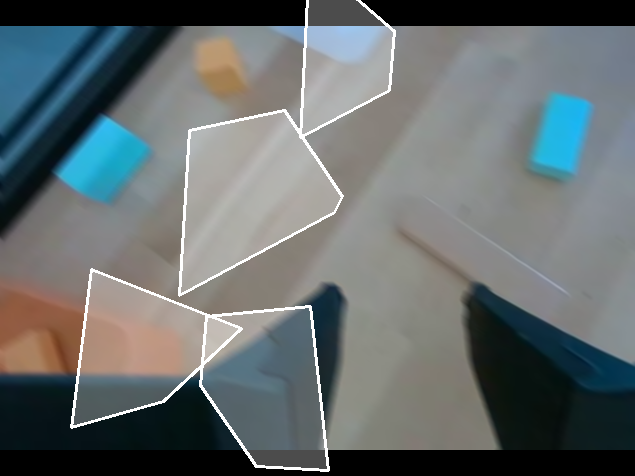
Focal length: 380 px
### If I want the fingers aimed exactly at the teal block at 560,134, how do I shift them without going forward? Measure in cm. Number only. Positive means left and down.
-13.3, -3.5

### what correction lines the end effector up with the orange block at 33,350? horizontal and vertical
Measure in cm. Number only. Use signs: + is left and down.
25.1, 11.1

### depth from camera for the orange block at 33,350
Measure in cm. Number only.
27.3

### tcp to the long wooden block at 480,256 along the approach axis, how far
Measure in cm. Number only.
15.8

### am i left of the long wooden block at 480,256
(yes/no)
yes

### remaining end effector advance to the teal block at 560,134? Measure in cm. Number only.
19.3

